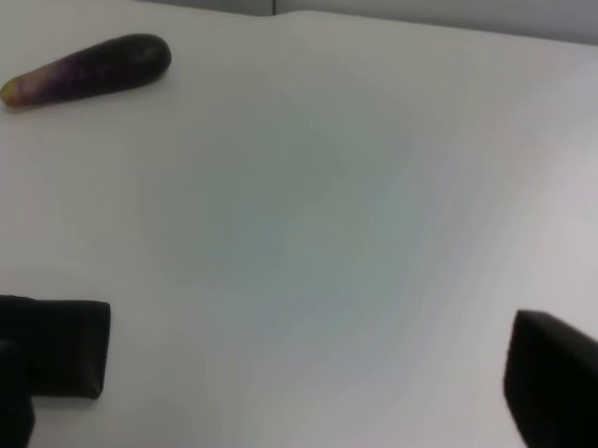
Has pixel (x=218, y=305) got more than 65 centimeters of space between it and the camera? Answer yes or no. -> no
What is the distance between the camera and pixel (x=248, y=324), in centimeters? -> Around 40.0 centimeters.
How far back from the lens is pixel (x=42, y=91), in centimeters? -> That's 49.9 centimeters.
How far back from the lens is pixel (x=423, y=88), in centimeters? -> The depth is 53.7 centimeters.
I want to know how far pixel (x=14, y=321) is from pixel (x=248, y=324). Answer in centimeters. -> Approximately 14.9 centimeters.
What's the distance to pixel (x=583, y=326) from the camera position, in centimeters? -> The camera is 40.0 centimeters from pixel (x=583, y=326).
